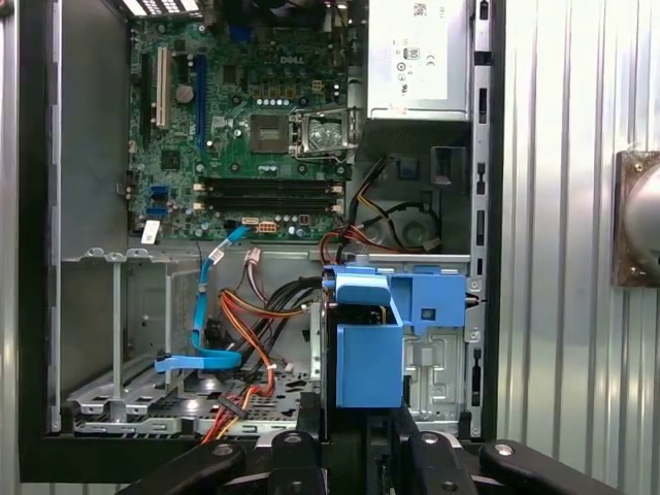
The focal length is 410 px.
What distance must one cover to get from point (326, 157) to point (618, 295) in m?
0.381

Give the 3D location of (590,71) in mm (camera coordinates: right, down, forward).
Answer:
(307, -214, 475)

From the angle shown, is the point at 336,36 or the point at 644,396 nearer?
the point at 336,36

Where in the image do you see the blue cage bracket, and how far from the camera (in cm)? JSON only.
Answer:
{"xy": [438, 299], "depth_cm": 30.4}

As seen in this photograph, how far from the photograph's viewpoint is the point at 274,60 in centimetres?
45.2

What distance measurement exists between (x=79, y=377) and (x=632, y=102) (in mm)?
656

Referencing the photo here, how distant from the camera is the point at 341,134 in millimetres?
450

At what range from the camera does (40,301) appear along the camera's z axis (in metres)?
0.299

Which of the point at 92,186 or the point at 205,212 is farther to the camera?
the point at 205,212

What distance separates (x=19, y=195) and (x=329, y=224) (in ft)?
0.915

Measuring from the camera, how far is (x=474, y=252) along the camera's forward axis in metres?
0.307

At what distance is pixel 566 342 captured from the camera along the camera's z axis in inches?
18.90

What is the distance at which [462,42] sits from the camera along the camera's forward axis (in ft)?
1.027

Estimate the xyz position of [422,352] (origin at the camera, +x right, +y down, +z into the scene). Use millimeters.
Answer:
(70, 75, 308)

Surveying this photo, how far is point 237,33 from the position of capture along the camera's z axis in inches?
17.62

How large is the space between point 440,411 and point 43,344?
12.00 inches

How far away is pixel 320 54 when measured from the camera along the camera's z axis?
17.74 inches

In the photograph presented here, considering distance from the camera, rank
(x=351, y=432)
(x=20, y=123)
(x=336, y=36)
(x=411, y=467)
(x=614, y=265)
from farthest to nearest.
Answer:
(x=614, y=265) → (x=336, y=36) → (x=20, y=123) → (x=351, y=432) → (x=411, y=467)
